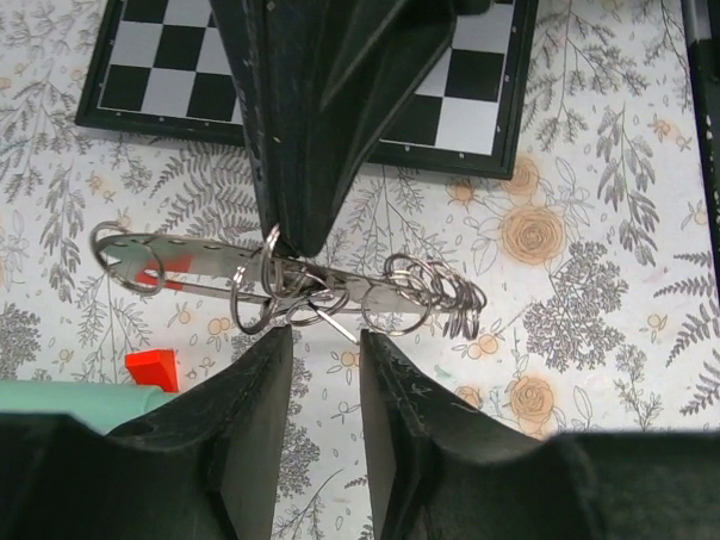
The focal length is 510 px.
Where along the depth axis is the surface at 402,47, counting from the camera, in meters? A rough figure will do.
about 0.14 m
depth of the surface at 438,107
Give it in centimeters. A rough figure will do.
about 35 cm
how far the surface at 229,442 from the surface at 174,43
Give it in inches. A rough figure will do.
about 15 in
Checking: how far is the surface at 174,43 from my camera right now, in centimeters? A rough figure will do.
about 37 cm
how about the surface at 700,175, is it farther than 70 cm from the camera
nope
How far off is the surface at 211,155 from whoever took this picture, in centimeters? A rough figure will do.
about 38 cm
